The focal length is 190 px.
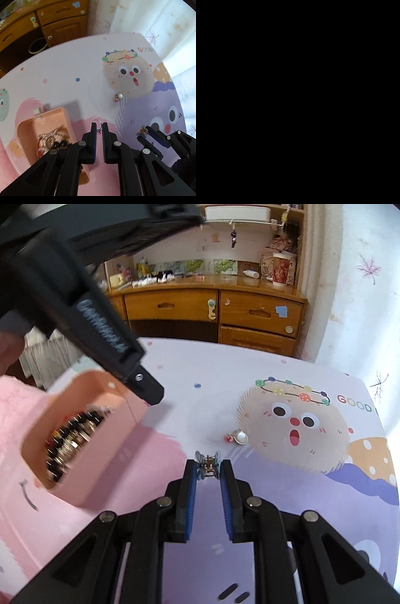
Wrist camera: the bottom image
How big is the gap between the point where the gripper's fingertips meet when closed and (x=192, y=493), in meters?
0.051

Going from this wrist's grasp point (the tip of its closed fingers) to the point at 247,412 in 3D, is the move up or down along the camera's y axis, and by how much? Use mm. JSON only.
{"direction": "up", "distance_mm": 33}

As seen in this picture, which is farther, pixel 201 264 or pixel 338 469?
pixel 201 264

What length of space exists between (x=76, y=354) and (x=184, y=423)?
1.227 meters

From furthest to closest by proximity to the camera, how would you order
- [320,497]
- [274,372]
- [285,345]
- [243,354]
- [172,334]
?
[172,334] → [285,345] → [243,354] → [274,372] → [320,497]

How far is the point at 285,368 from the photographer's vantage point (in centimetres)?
31.9

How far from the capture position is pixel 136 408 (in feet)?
0.762

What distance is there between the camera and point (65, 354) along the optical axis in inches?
42.83

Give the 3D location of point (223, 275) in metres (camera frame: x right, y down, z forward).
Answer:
(0.133, -0.778, 0.933)

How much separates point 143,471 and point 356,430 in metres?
0.303

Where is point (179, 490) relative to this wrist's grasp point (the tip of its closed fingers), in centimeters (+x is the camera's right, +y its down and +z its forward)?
(-1.6, -0.5, -4.8)

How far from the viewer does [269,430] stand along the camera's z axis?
0.731ft

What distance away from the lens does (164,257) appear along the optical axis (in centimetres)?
102.4

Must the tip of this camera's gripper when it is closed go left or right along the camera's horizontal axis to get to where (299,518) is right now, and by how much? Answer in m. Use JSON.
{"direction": "right", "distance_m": 0.033}

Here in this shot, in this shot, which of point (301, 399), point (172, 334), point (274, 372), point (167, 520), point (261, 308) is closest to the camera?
point (167, 520)

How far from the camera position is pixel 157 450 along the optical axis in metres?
0.212

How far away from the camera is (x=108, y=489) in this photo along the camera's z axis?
0.176 m

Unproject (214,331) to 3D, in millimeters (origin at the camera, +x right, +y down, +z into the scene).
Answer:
(62, -325, 802)

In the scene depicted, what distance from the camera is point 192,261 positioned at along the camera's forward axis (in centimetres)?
100.5

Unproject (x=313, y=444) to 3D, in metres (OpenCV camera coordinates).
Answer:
(0.143, 0.049, 0.202)

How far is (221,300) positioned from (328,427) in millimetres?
648

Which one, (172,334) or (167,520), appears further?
(172,334)

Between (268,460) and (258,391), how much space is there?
0.118m

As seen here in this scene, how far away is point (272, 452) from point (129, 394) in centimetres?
18.1

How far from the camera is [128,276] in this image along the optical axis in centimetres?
103.5

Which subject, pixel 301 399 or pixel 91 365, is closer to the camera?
pixel 301 399

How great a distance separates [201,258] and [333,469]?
4.364ft
